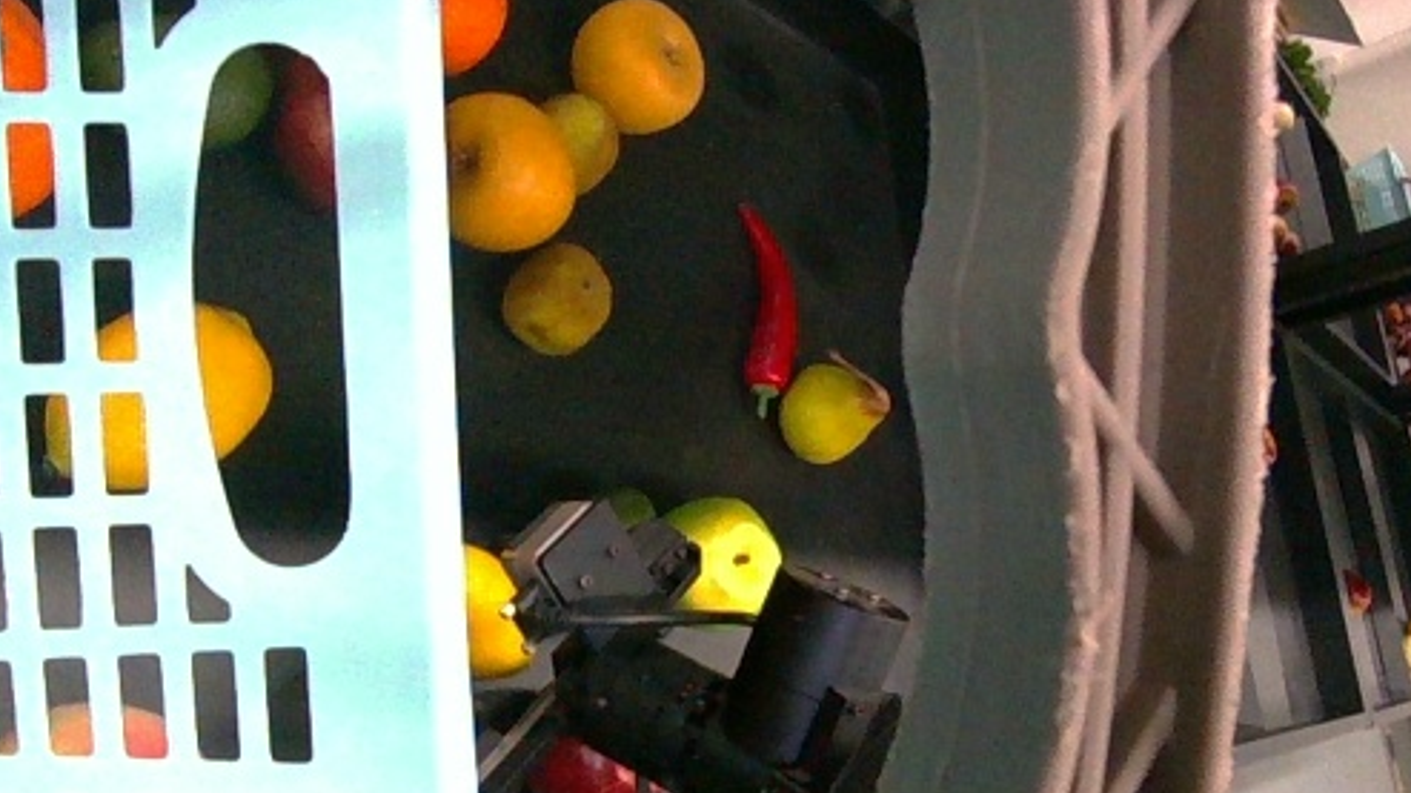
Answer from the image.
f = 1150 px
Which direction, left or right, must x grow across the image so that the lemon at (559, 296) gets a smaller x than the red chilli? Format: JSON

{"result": "right"}

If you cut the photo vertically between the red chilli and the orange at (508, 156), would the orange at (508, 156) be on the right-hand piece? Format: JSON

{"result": "no"}

